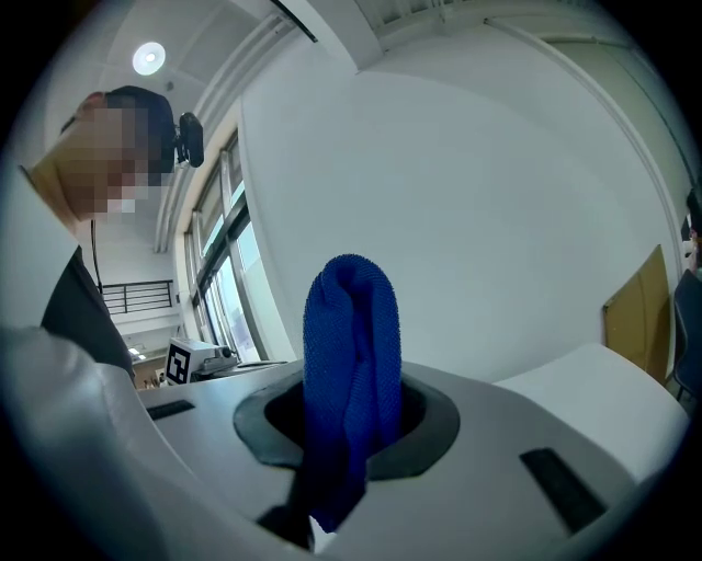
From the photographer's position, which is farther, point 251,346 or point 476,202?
point 251,346

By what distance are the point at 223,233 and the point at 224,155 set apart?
5.684 feet

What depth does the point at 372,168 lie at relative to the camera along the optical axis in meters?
0.645

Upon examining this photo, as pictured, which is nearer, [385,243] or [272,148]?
[385,243]

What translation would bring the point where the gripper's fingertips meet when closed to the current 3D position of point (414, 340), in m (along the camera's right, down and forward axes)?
(0.261, 0.201, 0.499)

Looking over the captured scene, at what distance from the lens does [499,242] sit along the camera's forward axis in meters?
0.448

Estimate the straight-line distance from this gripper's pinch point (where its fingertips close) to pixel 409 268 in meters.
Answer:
0.555

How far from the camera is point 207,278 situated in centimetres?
227.2

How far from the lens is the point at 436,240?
55.3cm

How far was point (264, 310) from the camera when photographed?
1539 mm

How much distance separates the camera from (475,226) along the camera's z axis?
484mm

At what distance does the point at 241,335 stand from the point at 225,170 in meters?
2.560

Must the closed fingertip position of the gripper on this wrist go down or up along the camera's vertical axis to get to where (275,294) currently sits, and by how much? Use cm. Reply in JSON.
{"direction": "down", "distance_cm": 5.6}

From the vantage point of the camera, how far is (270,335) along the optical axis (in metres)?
1.517

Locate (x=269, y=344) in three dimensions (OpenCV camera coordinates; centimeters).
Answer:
(-83.1, 71.1, 154.1)

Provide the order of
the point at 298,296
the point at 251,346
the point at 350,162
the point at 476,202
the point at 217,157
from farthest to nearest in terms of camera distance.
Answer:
the point at 217,157 > the point at 251,346 > the point at 298,296 > the point at 350,162 > the point at 476,202

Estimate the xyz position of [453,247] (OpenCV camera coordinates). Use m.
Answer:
(0.368, -0.103, 0.526)

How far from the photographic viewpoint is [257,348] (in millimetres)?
1537

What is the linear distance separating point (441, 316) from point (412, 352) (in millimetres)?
188

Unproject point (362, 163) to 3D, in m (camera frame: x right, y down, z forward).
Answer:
(0.058, -0.510, 0.665)

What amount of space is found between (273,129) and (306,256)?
1126 millimetres

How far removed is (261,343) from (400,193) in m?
1.843

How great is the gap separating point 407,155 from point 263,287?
1.569 m

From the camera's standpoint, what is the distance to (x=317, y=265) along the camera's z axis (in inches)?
31.84

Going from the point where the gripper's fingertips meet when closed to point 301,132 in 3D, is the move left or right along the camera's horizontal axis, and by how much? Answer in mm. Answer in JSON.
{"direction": "left", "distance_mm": 304}

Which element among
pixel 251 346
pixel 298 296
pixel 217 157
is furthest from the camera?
pixel 217 157

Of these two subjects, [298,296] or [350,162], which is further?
[298,296]
